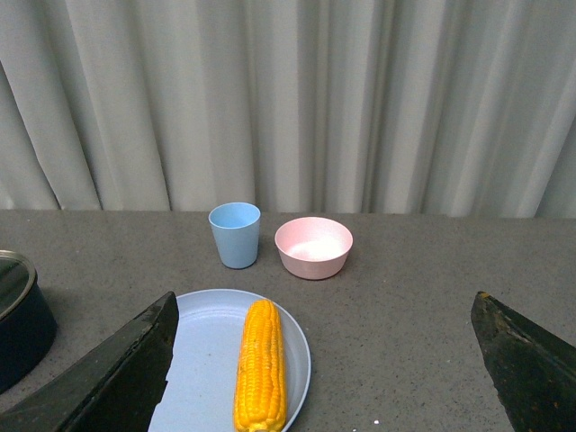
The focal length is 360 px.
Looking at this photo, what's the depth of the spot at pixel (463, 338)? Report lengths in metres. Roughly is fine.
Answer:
0.43 metres
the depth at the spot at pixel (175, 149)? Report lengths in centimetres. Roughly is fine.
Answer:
66 centimetres
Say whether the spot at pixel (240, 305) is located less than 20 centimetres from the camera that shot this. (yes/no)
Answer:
no
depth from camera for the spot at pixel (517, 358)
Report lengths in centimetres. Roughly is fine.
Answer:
8 centimetres
